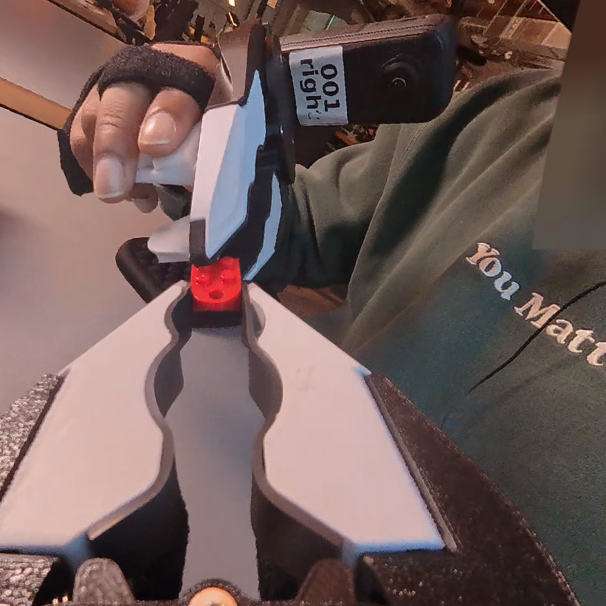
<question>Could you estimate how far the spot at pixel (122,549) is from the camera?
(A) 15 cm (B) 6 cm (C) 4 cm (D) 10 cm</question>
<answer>B</answer>
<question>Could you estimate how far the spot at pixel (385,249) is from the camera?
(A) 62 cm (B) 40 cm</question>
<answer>B</answer>
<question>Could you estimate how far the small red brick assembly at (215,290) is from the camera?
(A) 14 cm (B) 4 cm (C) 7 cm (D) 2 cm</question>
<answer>A</answer>
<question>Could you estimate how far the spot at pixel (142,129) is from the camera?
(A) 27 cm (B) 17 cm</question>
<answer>B</answer>
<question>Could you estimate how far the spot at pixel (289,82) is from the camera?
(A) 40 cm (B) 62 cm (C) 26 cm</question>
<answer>C</answer>
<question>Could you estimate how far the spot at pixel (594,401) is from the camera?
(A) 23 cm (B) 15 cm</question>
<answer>A</answer>
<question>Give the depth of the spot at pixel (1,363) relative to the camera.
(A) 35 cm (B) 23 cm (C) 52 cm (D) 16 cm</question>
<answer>B</answer>
